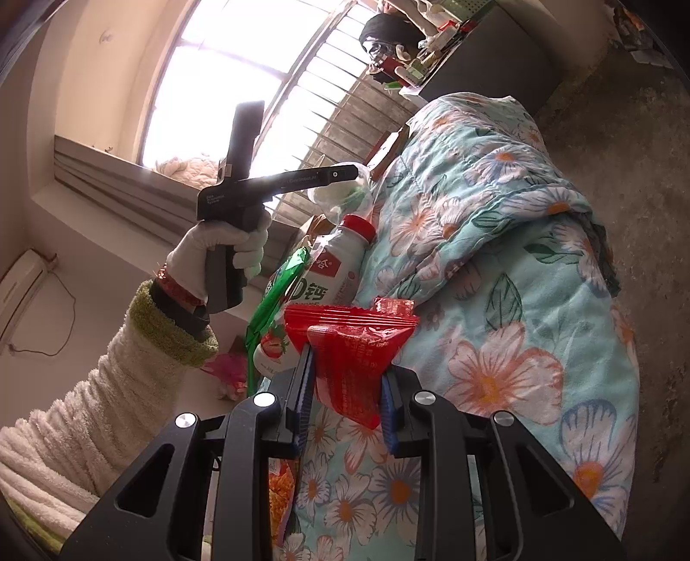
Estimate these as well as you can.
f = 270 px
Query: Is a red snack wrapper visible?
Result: yes
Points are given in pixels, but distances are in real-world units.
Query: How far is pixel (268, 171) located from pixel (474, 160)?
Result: That's roughly 247.2 cm.
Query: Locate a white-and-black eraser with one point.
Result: No white-and-black eraser in view, so I can't say.
